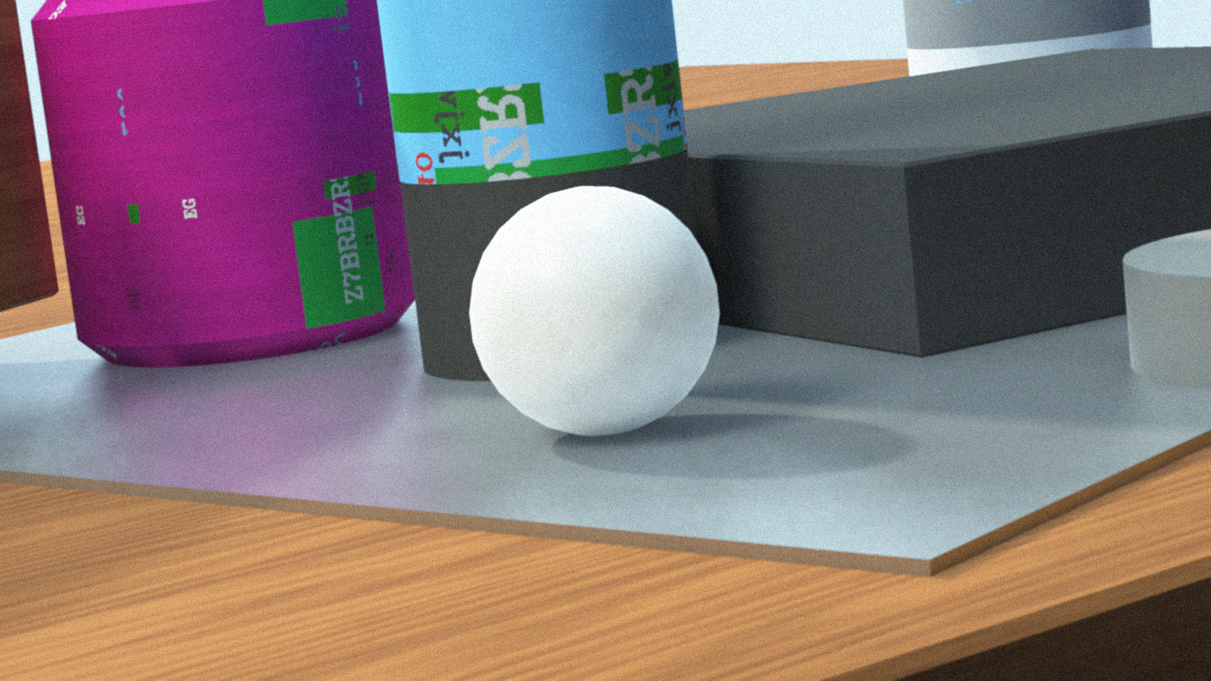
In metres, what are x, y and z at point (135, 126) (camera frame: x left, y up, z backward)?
(0.103, 0.047, -0.544)

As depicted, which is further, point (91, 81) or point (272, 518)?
point (91, 81)

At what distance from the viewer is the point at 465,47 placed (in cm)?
48.2

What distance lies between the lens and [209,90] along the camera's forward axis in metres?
0.540

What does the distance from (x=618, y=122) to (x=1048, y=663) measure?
0.210 m

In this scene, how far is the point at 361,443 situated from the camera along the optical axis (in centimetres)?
44.4

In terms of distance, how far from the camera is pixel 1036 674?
0.984 feet

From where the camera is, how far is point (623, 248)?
16.02 inches

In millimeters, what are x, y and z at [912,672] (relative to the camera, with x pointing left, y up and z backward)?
(-36, -39, -289)

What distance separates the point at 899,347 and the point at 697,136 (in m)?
0.117

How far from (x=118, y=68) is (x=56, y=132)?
0.028m

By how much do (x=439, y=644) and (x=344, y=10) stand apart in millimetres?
267

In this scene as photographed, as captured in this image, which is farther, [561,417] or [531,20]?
[531,20]

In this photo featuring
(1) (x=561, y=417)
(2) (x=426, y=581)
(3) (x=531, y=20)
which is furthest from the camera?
(3) (x=531, y=20)

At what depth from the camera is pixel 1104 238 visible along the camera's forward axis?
48.3 cm

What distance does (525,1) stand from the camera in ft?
1.568

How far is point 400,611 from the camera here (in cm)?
33.5
